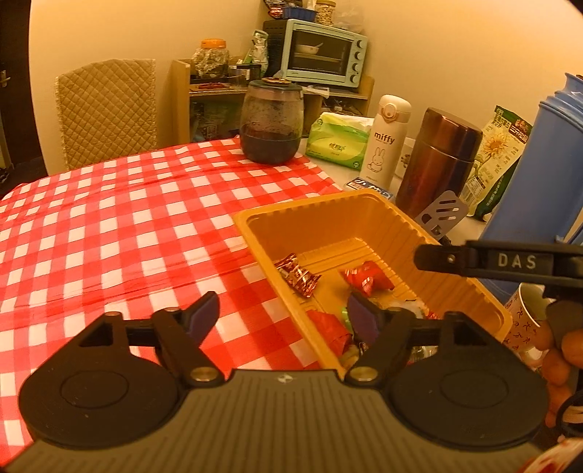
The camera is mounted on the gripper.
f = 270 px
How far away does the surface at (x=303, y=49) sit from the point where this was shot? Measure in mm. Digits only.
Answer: 1032
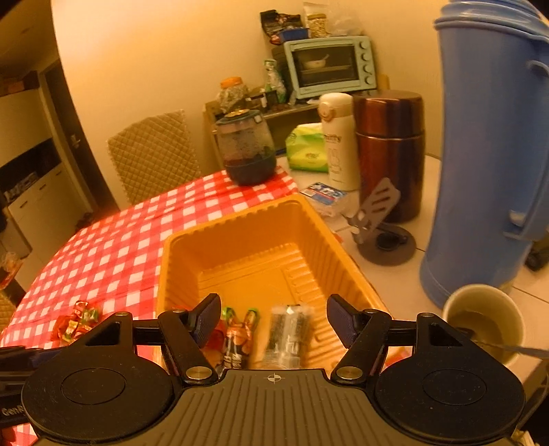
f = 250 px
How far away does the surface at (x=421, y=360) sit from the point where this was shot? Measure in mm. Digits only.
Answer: 57
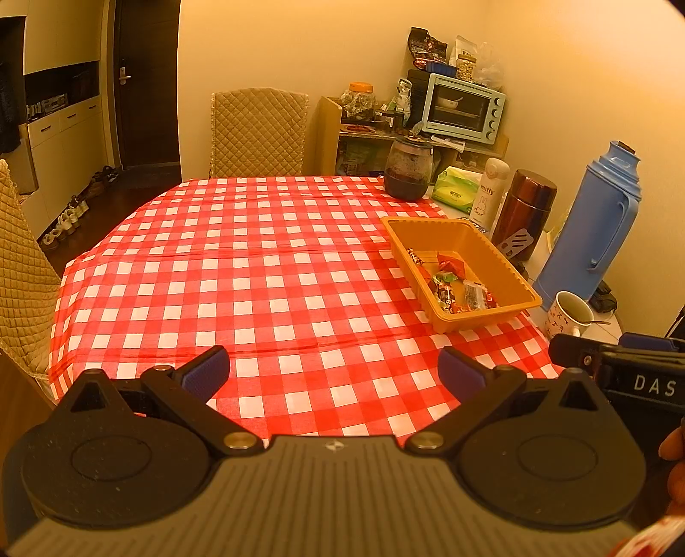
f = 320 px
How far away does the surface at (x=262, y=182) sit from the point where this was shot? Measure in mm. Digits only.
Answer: 847
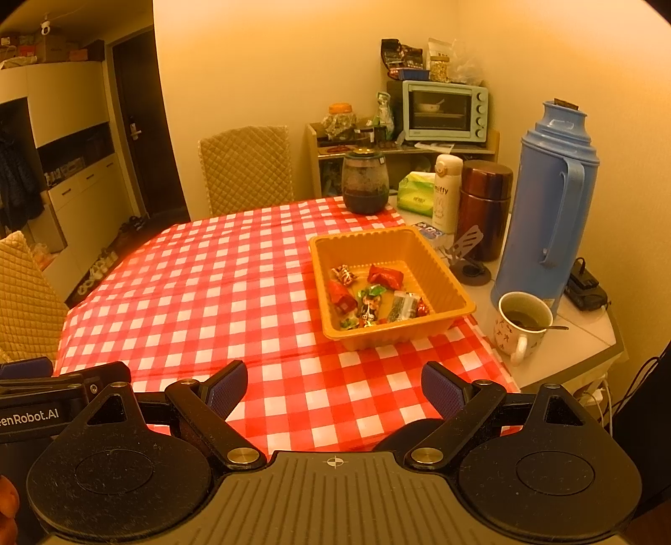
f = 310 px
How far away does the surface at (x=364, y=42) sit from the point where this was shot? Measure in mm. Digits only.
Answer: 1259
